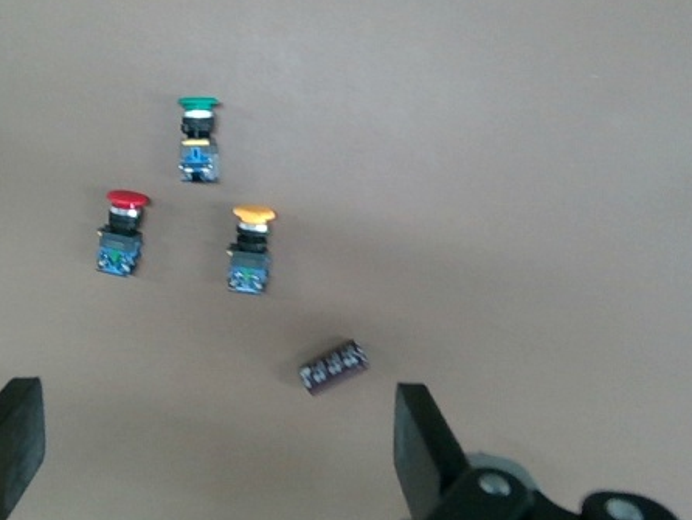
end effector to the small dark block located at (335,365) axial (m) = 0.389
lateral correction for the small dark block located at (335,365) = right
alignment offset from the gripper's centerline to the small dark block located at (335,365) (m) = right 0.082; down 0.163
